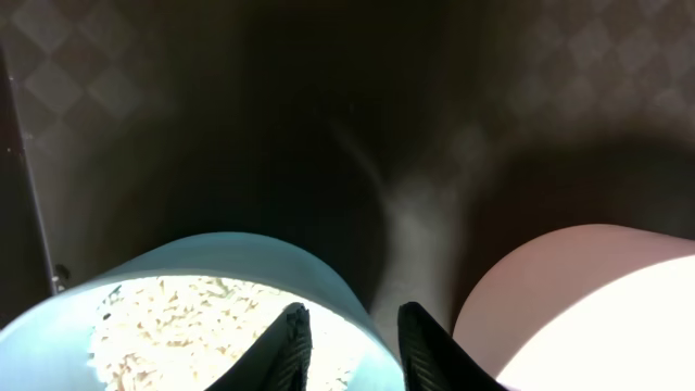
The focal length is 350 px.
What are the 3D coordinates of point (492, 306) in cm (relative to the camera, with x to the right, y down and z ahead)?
(4.8, 3.8, 11.9)

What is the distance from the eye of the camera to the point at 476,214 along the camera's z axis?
0.434 feet

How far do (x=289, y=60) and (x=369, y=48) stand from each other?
0.083 ft

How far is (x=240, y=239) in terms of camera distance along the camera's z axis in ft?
0.389

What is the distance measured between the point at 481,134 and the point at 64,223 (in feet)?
0.480

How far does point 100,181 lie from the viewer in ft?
0.379

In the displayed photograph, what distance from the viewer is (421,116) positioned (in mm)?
118

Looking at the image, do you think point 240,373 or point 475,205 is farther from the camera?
point 475,205

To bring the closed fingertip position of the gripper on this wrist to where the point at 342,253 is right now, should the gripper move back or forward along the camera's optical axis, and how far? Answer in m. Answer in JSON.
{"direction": "forward", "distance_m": 0.037}

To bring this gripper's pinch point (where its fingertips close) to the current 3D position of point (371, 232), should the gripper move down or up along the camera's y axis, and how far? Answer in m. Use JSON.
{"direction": "up", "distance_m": 0.020}

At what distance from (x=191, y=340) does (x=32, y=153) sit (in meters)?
0.079

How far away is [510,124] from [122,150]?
0.130 meters

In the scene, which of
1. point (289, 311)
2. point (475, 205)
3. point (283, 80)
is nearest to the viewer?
point (289, 311)

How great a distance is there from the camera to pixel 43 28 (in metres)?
0.100

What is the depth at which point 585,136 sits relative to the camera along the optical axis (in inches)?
4.96

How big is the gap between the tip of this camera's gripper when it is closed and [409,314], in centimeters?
1.9

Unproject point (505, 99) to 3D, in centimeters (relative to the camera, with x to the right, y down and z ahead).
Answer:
(5.3, -3.3, 11.9)

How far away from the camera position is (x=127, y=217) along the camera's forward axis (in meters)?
0.120

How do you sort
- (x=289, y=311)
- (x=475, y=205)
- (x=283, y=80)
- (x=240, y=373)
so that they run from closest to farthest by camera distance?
1. (x=240, y=373)
2. (x=289, y=311)
3. (x=283, y=80)
4. (x=475, y=205)

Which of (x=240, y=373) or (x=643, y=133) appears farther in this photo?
(x=643, y=133)

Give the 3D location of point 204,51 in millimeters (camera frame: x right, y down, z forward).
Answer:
(-44, -44, 106)

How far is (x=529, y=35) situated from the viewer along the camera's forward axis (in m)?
0.113

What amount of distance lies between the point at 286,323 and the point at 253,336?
5.3cm

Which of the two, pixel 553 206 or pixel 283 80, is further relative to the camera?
pixel 553 206

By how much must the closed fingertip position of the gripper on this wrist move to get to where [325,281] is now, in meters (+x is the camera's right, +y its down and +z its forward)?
(-0.007, -0.006, 0.019)

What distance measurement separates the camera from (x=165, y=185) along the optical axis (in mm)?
118

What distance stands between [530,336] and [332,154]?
7.9 cm
